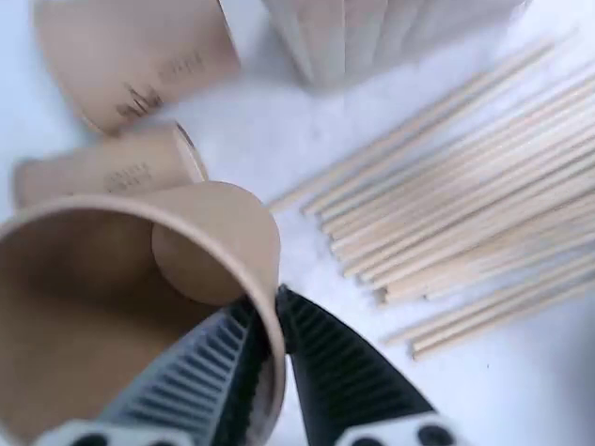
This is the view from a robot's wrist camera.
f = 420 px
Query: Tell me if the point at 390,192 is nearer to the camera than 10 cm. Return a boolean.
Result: false
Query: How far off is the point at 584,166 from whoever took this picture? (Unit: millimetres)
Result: 244 mm
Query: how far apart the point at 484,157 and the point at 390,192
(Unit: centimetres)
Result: 5.8 cm
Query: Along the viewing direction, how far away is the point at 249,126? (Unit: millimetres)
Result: 269 mm
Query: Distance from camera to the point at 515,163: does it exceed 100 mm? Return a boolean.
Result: true
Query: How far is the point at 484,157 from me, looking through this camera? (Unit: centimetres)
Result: 25.2 cm
